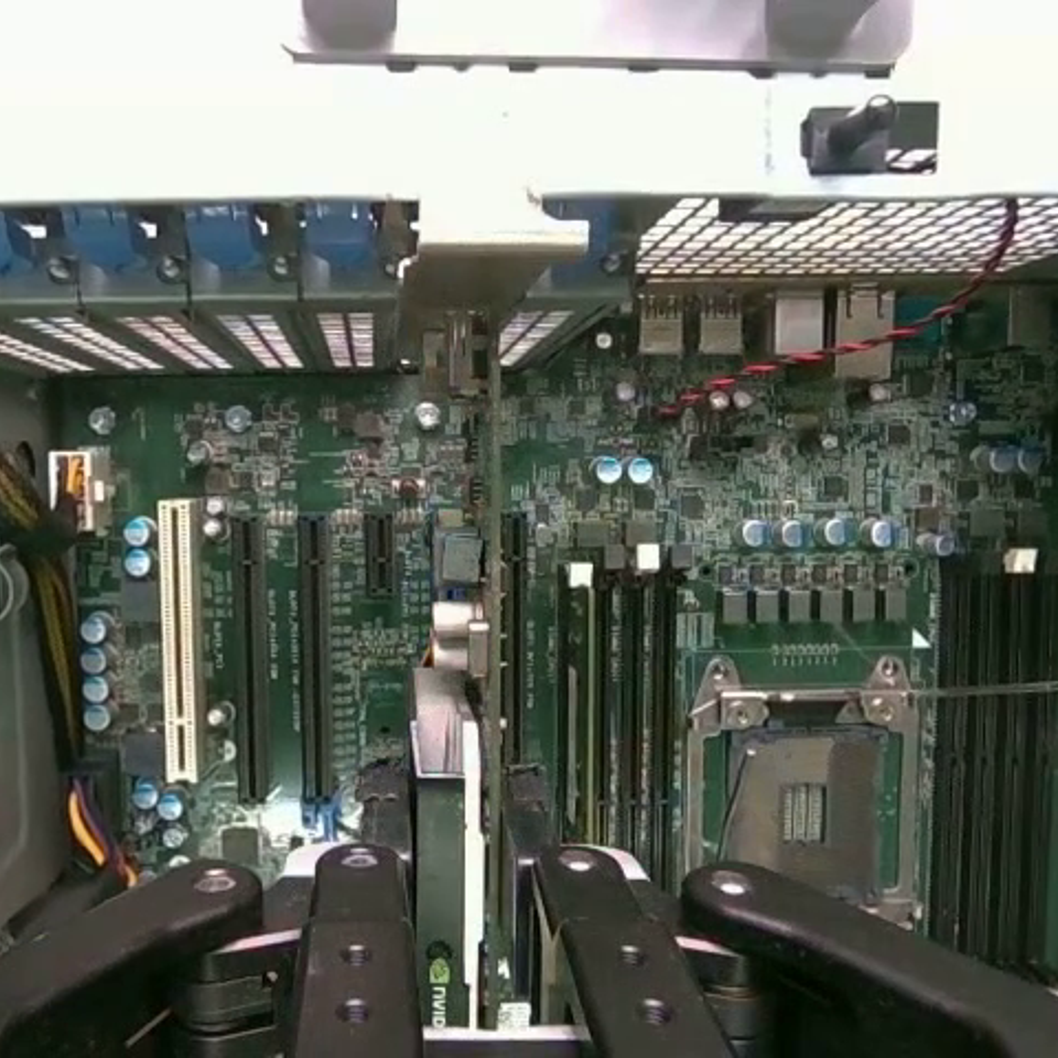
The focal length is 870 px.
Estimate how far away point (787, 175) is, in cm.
12.2
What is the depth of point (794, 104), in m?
0.121
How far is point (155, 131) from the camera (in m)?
0.117
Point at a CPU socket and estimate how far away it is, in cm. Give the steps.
Position in the image: (801, 805)
Endpoints: (686, 780), (917, 789)
Size in pixels = sqrt((917 - 686)**2 + (789 - 780)**2) = 231 px
Physical size ~ 7.7 cm
Depth = focal length * physical size / size in pixels = 870 * 7.7 / 231 = 29.0 cm
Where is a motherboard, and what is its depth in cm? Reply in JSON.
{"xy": [362, 474], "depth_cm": 27.1}
